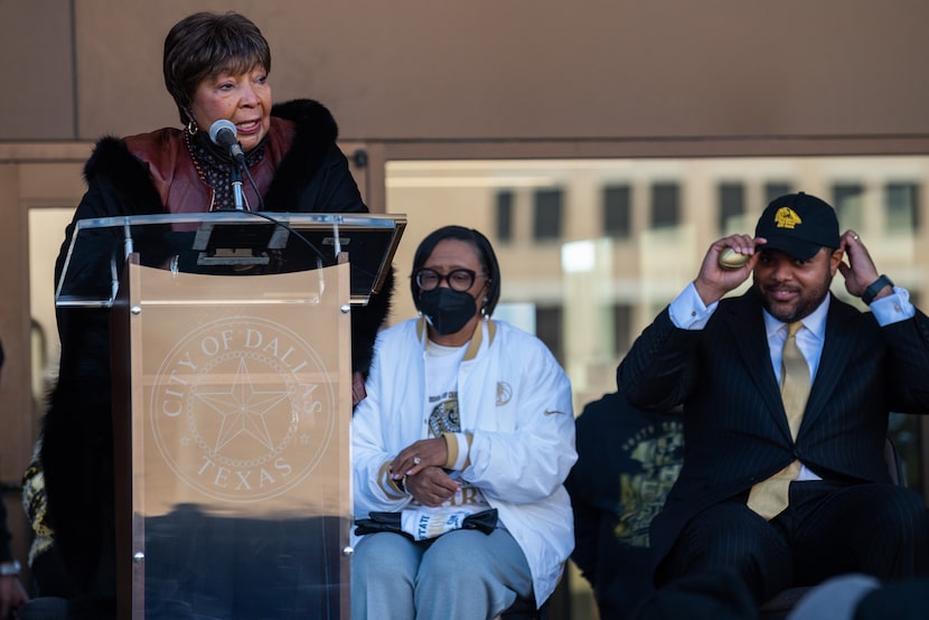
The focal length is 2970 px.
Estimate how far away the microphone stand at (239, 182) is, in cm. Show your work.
Edges: (235, 160), (240, 211)
Actual size across the line of sight ≈ 11.8 cm
Apparent size = sqrt((240 - 235)^2 + (211 - 160)^2) = 51 px
Depth = focal length * actual size / apparent size = 2970 * 11.8 / 51 = 687.2 cm
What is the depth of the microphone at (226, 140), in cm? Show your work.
Edges: (224, 119), (237, 161)
Actual size across the line of sight ≈ 10.4 cm
Apparent size = sqrt((237 - 224)^2 + (161 - 119)^2) = 44 px
Depth = focal length * actual size / apparent size = 2970 * 10.4 / 44 = 702.0 cm
